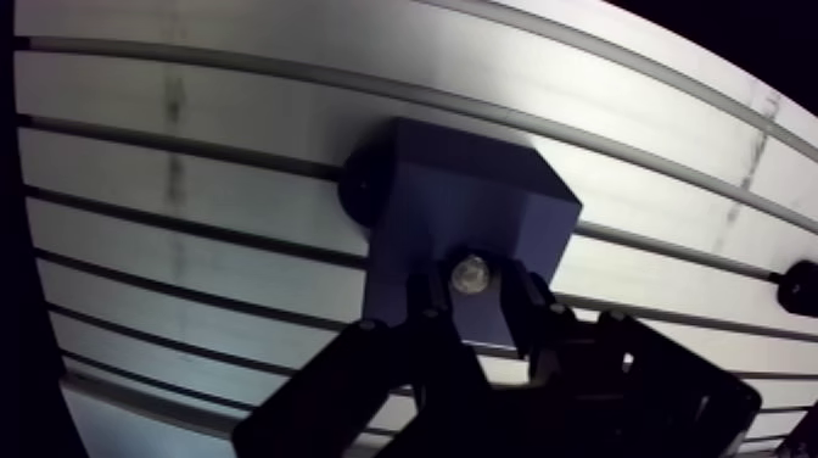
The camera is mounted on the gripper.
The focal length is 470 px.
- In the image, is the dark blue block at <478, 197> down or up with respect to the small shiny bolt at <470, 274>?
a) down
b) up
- b) up
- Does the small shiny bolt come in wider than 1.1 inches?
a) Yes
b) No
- b) No
